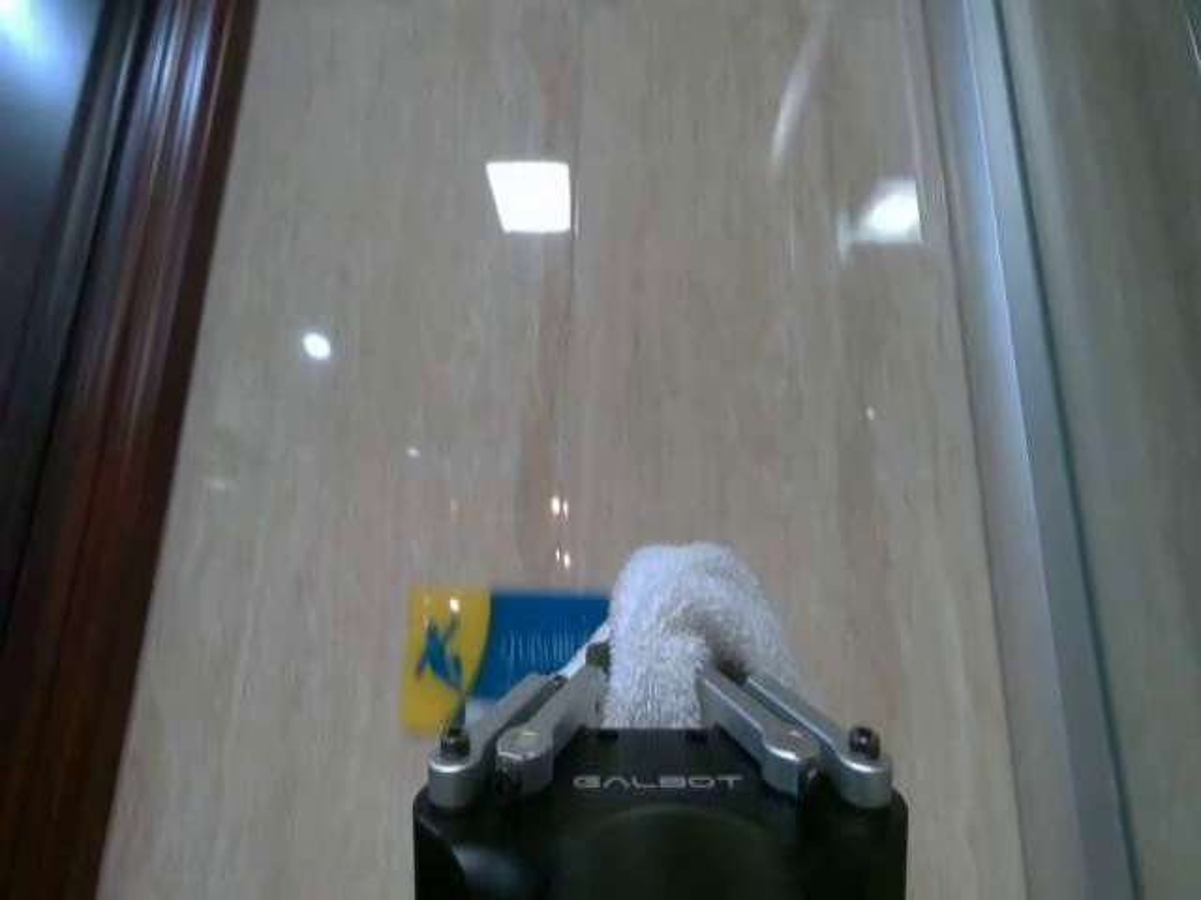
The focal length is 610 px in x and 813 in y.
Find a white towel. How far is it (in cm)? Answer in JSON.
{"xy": [689, 608], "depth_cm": 17.9}
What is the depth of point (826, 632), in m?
0.358
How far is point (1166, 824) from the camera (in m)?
0.304
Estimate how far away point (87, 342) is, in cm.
39.3
